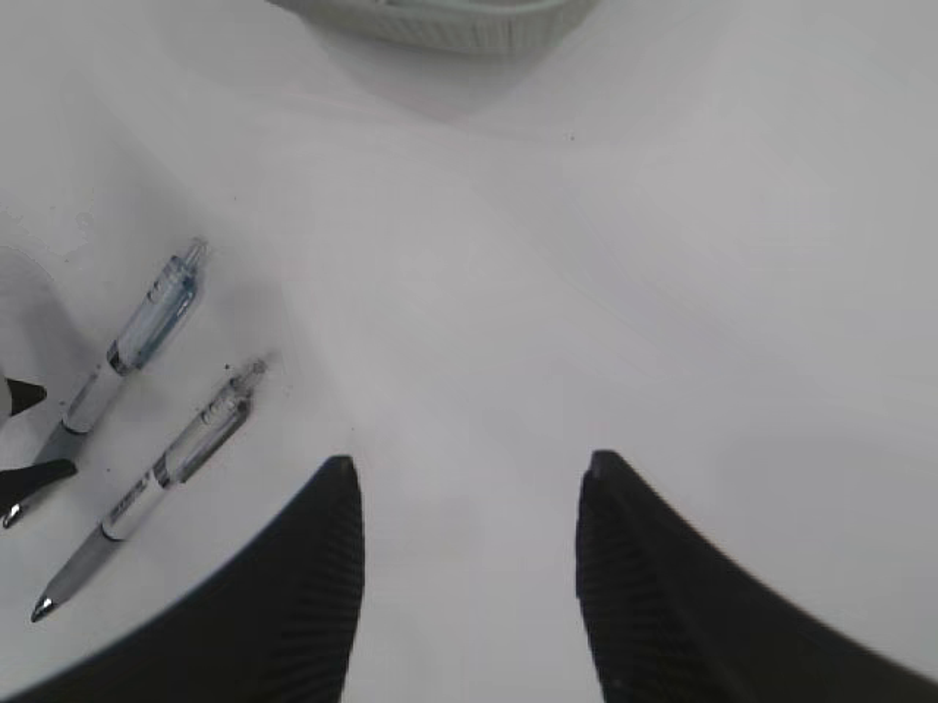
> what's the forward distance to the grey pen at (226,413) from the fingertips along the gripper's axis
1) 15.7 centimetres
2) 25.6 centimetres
1
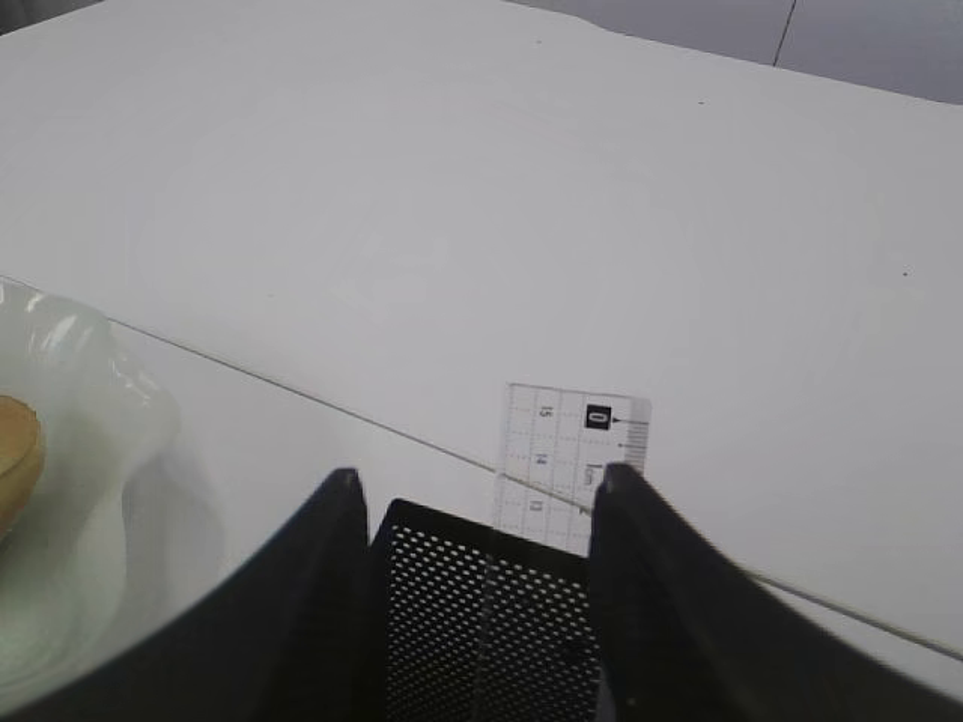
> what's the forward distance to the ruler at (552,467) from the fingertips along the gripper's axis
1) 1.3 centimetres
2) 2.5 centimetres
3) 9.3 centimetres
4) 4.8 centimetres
2
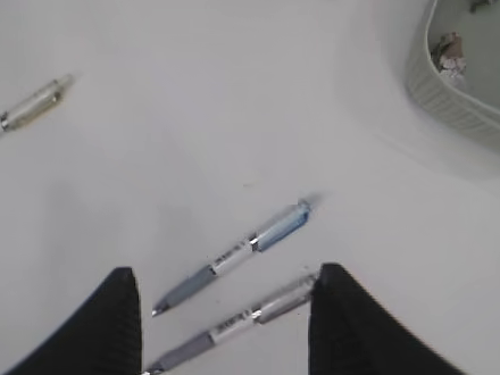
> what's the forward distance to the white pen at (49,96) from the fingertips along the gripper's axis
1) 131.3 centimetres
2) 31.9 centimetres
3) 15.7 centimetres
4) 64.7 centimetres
2
